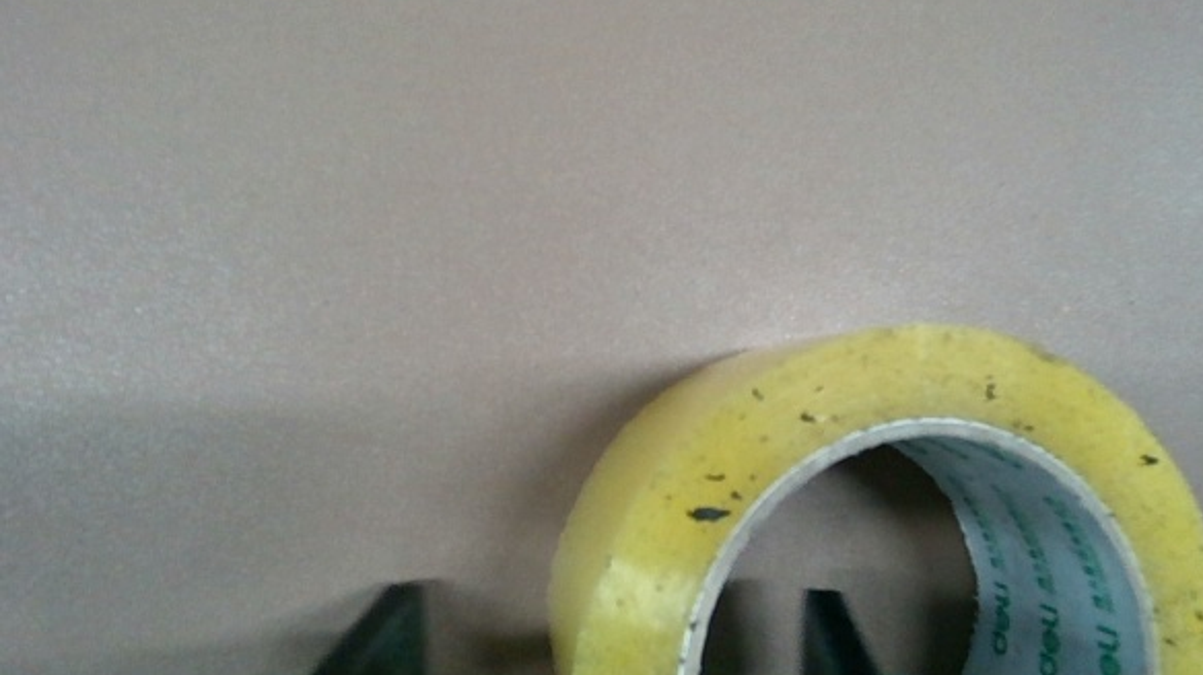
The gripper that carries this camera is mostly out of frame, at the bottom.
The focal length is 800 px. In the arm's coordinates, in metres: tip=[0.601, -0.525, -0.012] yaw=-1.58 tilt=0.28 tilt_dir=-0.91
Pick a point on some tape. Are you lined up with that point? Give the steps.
Tape: at (1105, 604)
Where the gripper would land: (615, 646)
Gap right in the picture: about 0.080 m
Gap up in the picture: about 0.013 m
Picture right, in the arm's axes = (cos(yaw), sin(yaw)) = (cos(-1.58), sin(-1.58)) = (-0.009, -1.000)
Picture up, in the arm's axes = (-sin(yaw), cos(yaw)) = (1.000, -0.009)
Move = gap right * picture right + gap up * picture up = 0.080 * (-0.009, -1.000) + 0.013 * (1.000, -0.009) = (0.012, -0.080) m
Target = tip + move = (0.601, -0.525) + (0.012, -0.080) = (0.613, -0.605) m
Distance to move = sqrt(0.012^2 + (-0.080)^2) = 0.081 m
Lined up (within 0.02 m)? 0.081 >= 0.02, so no
